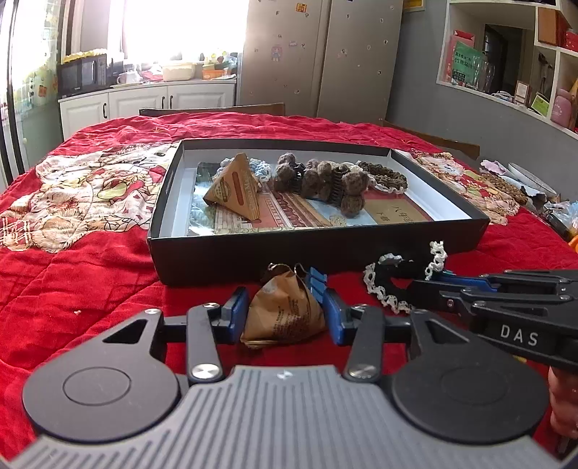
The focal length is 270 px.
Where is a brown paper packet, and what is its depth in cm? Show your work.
Position in the image: (233, 189)
Opposite edges: (230, 209), (248, 164)
Size in pixels = √((248 − 230)² + (209 − 164)²) = 48 px
Actual size ≈ 4.4 cm
Distance from the camera = focal length × actual size / size in pixels = 270 × 4.4 / 48 = 24.8 cm
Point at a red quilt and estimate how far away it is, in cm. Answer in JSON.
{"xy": [61, 298], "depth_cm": 14.1}
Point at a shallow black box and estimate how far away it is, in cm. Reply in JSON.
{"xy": [183, 259], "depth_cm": 16.1}
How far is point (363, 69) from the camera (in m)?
1.334
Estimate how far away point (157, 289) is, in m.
0.170
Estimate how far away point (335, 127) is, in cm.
62.7
